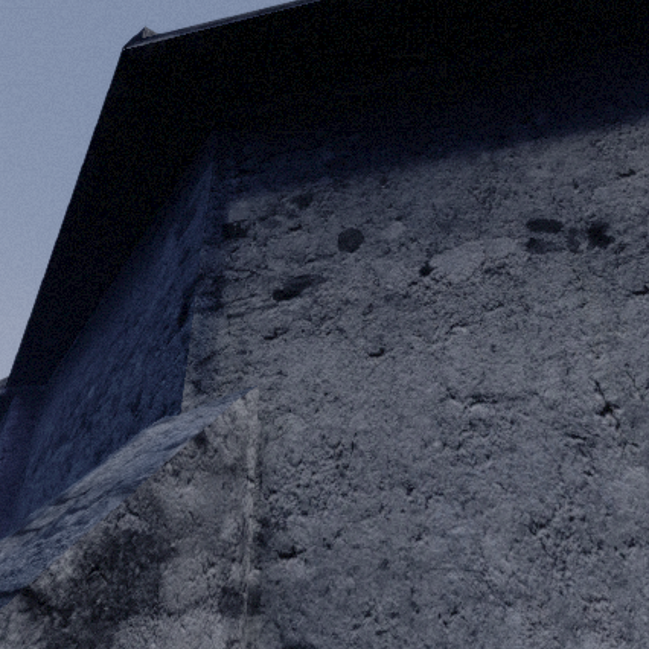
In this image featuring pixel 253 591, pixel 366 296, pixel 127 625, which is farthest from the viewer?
pixel 366 296

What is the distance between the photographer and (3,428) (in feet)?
24.0

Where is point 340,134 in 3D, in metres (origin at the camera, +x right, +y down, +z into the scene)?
(0.10, -1.20, 3.23)

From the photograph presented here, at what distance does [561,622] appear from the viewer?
168 centimetres

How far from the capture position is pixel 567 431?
200 centimetres

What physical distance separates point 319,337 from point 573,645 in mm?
1660

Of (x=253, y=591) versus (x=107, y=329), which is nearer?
(x=253, y=591)

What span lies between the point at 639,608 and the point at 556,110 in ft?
8.47

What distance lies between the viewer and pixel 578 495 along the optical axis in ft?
6.15

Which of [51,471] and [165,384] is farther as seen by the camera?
[51,471]

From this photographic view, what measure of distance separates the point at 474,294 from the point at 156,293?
2307mm

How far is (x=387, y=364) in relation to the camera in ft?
7.71

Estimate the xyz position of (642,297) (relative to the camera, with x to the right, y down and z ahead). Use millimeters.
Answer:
(1453, -116, 2219)

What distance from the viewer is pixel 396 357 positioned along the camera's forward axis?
236 centimetres

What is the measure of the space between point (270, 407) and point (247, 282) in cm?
79

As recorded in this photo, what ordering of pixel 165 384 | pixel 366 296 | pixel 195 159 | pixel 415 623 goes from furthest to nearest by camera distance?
pixel 195 159
pixel 165 384
pixel 366 296
pixel 415 623

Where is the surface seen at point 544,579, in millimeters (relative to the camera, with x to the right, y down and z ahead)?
(831, 967, 1758)

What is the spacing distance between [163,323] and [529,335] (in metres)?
2.23

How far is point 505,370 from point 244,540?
1.36 m

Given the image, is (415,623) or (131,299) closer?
(415,623)

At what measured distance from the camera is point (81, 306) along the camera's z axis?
18.4ft

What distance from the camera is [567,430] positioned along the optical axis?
2007 millimetres

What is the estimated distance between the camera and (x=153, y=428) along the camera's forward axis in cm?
244
